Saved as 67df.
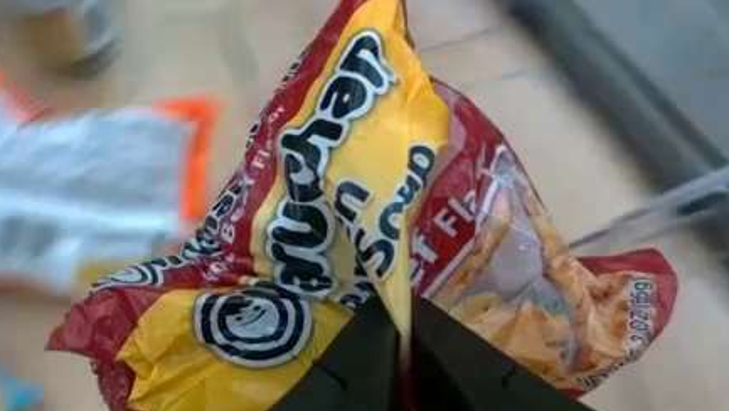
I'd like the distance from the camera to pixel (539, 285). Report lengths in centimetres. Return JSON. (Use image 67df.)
{"value_cm": 11.7}
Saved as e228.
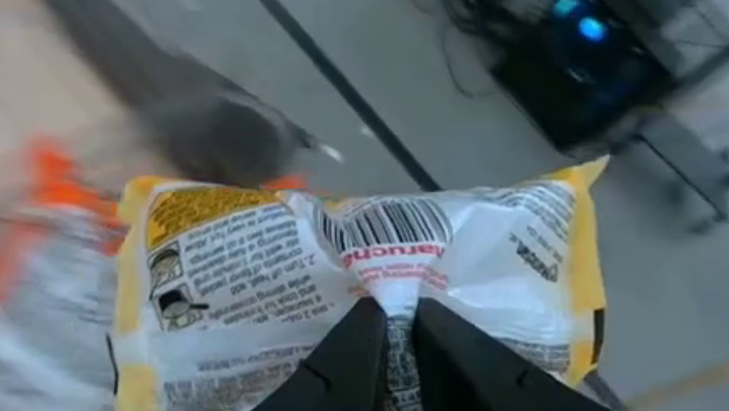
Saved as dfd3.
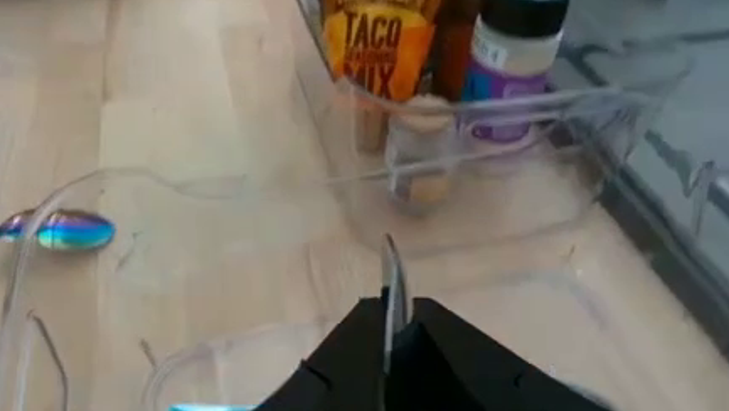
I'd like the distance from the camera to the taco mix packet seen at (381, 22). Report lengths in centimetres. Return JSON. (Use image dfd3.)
{"value_cm": 30.6}
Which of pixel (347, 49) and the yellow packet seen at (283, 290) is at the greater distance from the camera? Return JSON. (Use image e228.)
{"value": "pixel (347, 49)"}
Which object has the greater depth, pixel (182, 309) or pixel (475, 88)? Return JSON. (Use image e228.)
{"value": "pixel (475, 88)"}
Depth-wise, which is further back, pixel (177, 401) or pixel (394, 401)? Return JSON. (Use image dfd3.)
{"value": "pixel (177, 401)"}
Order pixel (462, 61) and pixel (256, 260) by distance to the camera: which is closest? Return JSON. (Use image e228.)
{"value": "pixel (256, 260)"}
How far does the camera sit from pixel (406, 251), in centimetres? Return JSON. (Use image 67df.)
{"value_cm": 9.8}
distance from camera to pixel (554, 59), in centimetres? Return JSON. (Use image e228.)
{"value_cm": 216.5}
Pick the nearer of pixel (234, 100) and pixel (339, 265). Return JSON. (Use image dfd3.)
{"value": "pixel (339, 265)"}
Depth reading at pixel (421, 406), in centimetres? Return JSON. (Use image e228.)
{"value_cm": 9.4}
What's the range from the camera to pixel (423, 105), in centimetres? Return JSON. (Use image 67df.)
{"value_cm": 10.9}
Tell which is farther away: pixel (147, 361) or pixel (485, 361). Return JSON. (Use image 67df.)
{"value": "pixel (147, 361)"}
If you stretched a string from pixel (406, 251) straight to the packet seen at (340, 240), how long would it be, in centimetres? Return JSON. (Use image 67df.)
{"value_cm": 1.3}
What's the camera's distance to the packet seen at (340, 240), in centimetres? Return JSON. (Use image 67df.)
{"value_cm": 10.3}
